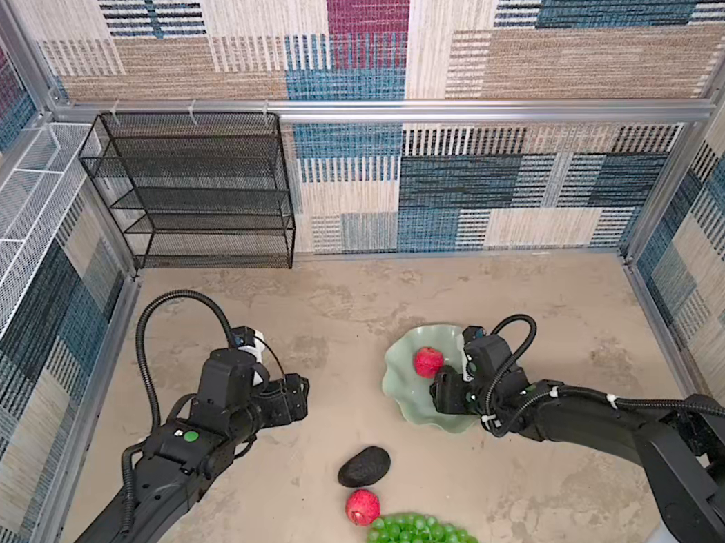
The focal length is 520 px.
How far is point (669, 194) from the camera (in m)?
1.119
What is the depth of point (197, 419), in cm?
62.1
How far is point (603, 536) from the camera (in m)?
0.837
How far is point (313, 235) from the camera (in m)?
1.220
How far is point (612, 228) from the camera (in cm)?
123.3
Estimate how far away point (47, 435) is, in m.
0.938
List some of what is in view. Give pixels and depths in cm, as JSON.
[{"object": "green grape bunch", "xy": [395, 539], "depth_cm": 80.2}, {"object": "black wire shelf rack", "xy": [184, 190], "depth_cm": 112.2}]
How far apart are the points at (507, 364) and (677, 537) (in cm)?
29.9
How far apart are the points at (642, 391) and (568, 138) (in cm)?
51.9
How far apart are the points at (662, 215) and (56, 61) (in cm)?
123.6
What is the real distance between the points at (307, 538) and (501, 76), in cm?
86.0
